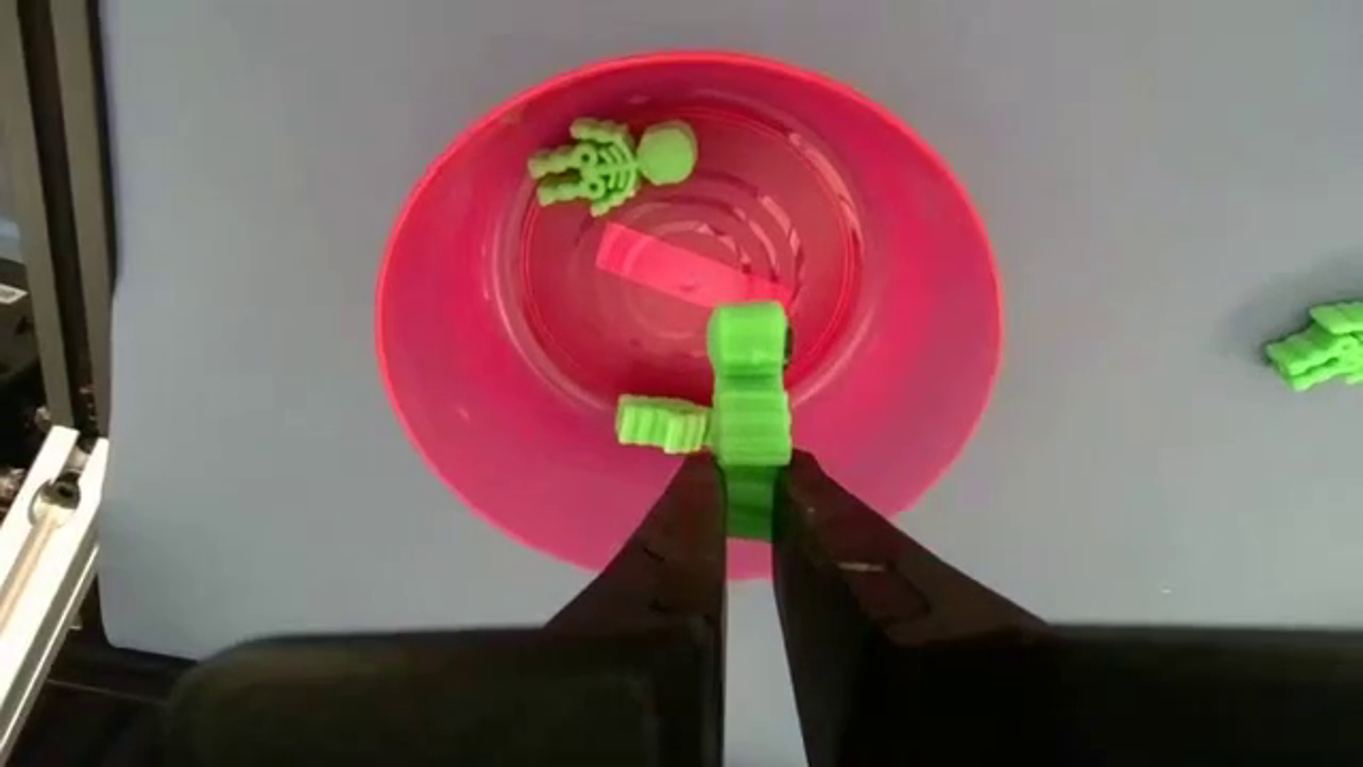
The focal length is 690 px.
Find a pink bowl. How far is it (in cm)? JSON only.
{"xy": [461, 461], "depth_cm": 15.3}
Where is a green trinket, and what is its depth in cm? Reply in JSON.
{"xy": [748, 410], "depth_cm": 9.8}
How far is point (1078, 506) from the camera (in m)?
0.21
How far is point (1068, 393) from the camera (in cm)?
18.7
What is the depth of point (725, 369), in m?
0.10
